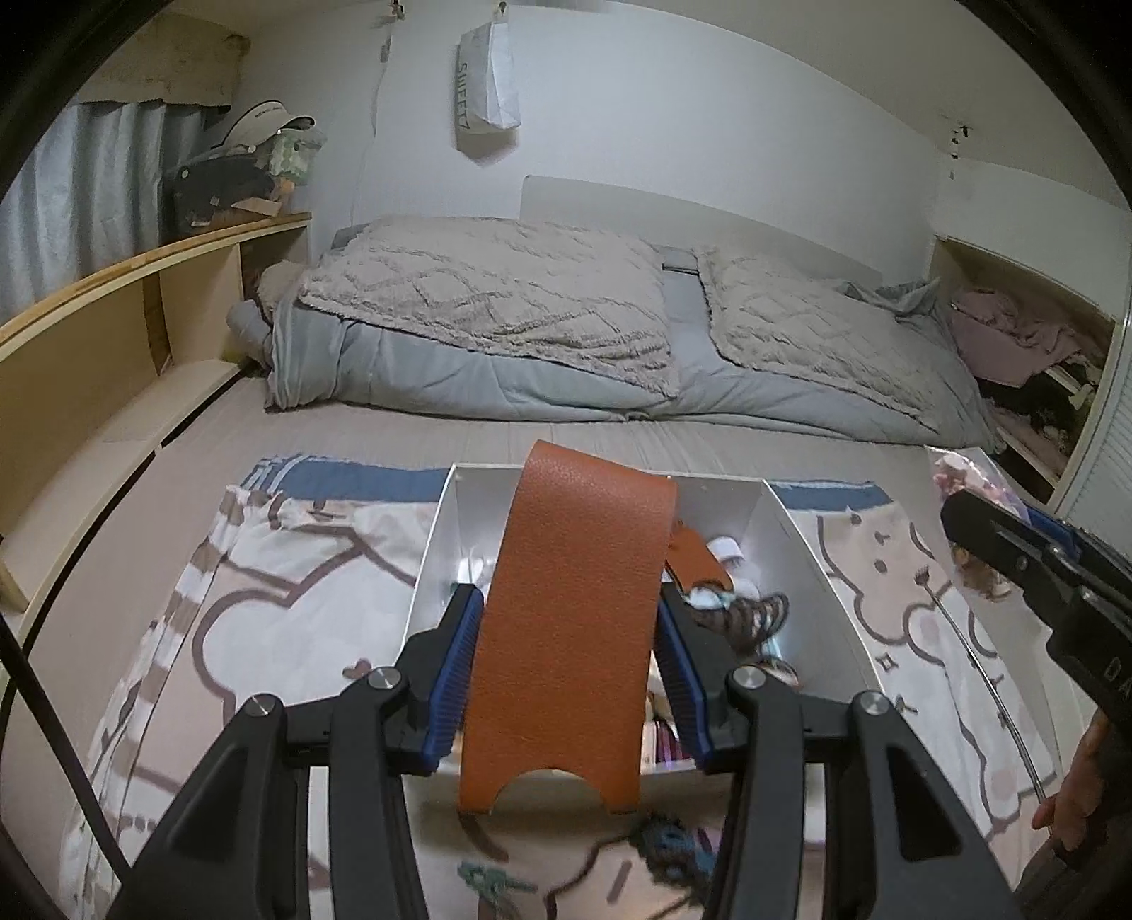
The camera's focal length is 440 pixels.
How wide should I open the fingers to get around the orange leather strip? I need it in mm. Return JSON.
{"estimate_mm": 42}

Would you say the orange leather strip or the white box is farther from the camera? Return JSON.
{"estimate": "white box"}

